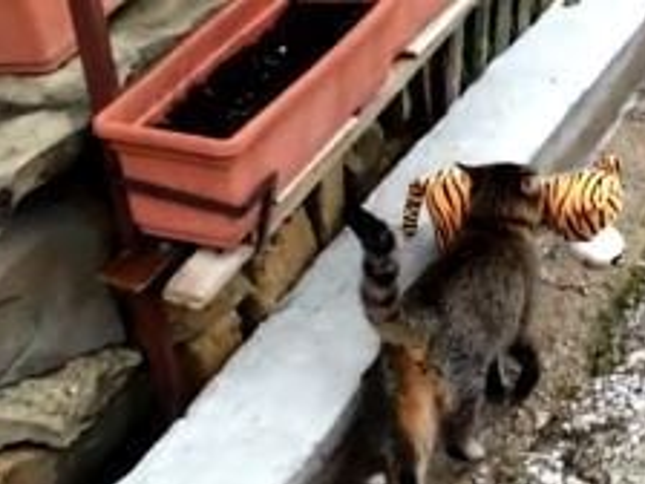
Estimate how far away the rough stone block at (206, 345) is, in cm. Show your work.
Endpoints: (182, 367), (242, 327)
Physical size ≈ 12.1 cm
Size in the image = √((242 − 182)² + (367 − 327)²) = 72 px
Focal length ≈ 1620 px
Depth = focal length × physical size / size in the image = 1620 × 12.1 / 72 = 272.2 cm
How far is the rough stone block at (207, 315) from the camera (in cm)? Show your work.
Endpoints: (169, 325), (248, 293)
Physical size ≈ 14.2 cm
Size in the image = √((248 − 169)² + (325 − 293)²) = 85 px
Depth = focal length × physical size / size in the image = 1620 × 14.2 / 85 = 270.6 cm
